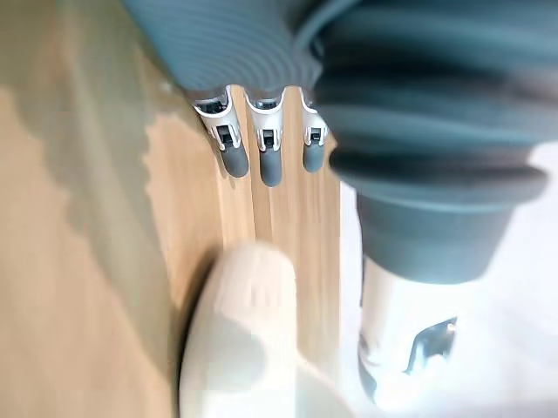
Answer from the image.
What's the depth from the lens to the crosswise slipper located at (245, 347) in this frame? 77 millimetres
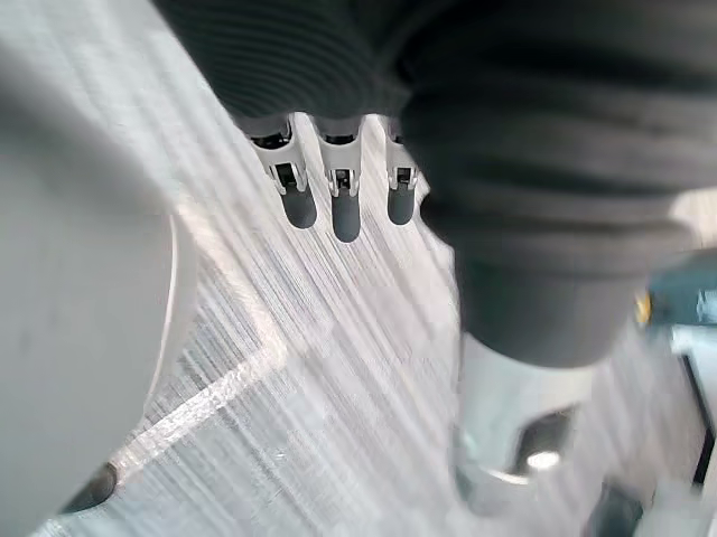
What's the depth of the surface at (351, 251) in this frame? 646 millimetres
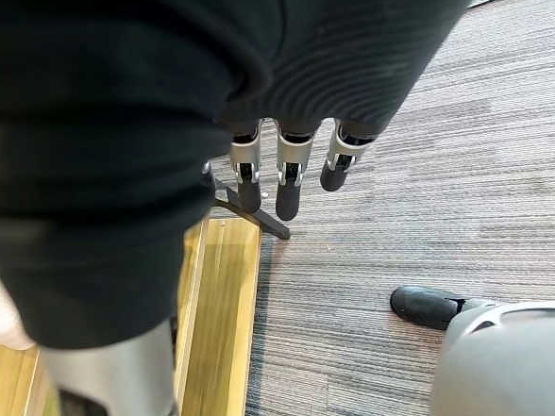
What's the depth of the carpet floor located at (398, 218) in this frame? 542 millimetres
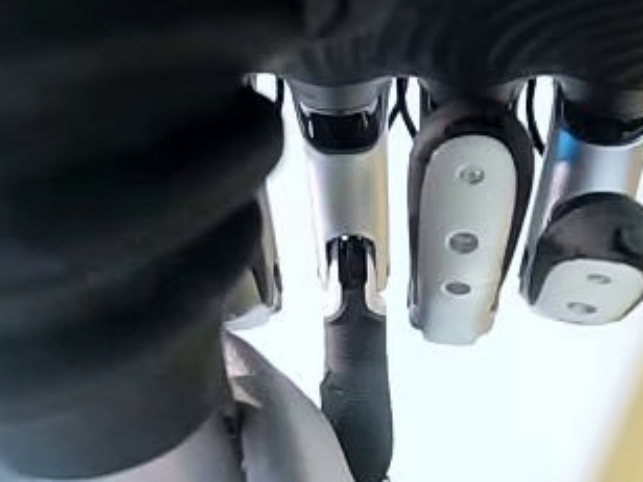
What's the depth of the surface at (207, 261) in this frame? 65 millimetres
